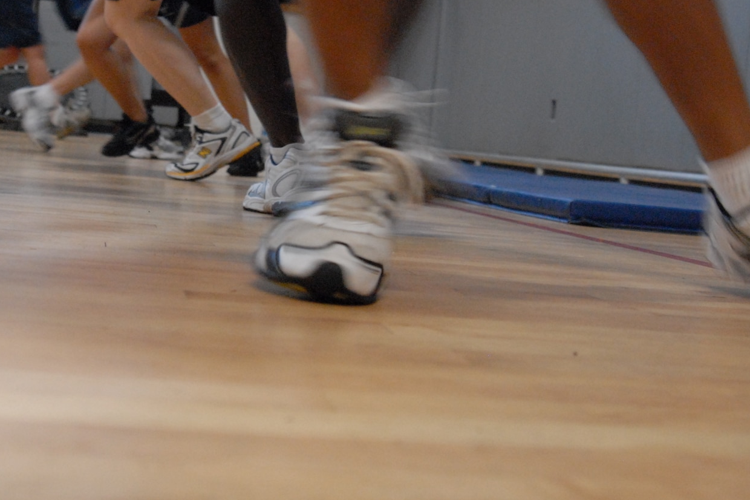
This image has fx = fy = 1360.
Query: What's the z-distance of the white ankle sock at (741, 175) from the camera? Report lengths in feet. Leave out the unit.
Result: 5.3
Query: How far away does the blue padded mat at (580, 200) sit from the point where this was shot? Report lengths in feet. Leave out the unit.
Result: 8.8
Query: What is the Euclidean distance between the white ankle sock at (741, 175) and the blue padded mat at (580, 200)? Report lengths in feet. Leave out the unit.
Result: 3.4
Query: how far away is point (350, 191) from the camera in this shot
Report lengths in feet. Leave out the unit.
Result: 4.9
